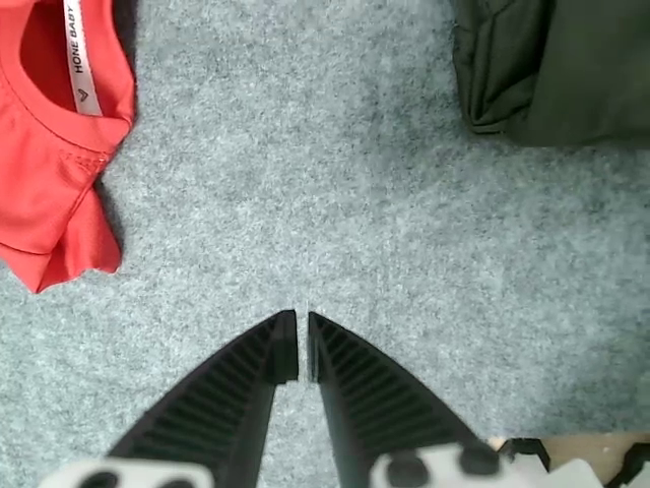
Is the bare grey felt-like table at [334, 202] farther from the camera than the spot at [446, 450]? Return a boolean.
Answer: True
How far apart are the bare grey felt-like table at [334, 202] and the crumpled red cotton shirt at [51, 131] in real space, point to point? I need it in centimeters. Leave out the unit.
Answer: 11.7
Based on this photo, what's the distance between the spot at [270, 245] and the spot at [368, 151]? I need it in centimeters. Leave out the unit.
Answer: 6.0
